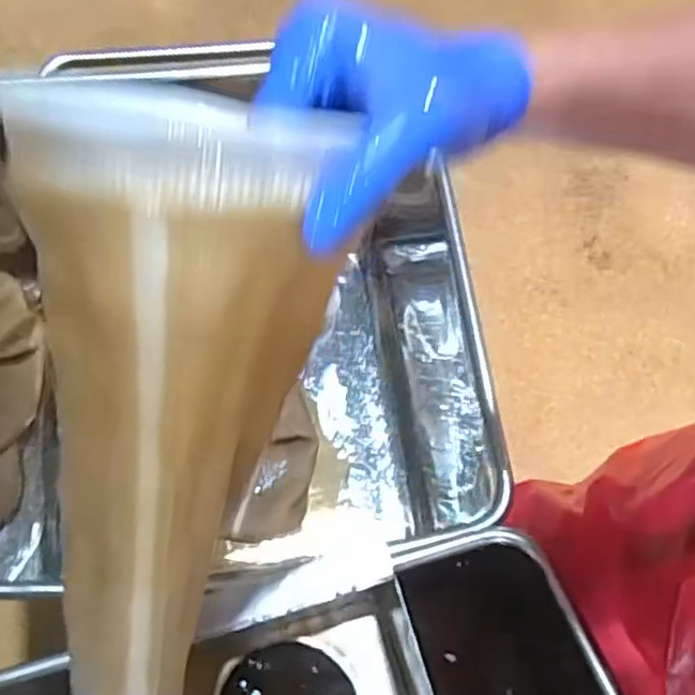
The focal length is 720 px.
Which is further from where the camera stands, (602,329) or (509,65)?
(602,329)

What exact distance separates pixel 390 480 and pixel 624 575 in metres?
0.686

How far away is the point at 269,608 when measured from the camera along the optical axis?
28.77 inches

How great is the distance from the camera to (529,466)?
5.324 feet

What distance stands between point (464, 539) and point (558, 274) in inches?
49.18

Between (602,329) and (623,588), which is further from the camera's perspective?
(602,329)

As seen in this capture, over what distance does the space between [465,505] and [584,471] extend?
0.387 m

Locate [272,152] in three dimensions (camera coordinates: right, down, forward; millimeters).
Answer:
(-27, -70, 264)

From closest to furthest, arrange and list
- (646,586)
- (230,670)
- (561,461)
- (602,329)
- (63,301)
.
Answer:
(63,301) → (646,586) → (230,670) → (561,461) → (602,329)

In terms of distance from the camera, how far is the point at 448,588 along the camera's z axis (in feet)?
3.100

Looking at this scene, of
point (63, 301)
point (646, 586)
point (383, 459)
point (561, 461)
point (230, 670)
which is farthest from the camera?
point (561, 461)

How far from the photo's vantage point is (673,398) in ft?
5.972

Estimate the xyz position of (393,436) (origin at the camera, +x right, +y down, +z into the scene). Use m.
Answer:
(0.090, 0.176, 1.411)

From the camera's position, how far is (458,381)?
4.932 ft

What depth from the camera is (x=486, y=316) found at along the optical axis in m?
1.808

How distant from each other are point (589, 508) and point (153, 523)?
61.7cm

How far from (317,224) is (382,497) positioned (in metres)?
1.126

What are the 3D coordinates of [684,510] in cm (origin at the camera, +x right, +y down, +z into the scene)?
(29.9, 14.5, 64.5)

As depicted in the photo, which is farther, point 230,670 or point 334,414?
point 334,414

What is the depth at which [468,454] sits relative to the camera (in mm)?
1433

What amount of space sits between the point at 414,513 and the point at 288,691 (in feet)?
1.764

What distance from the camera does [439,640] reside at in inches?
36.72

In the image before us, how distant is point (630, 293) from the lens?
6.292 feet
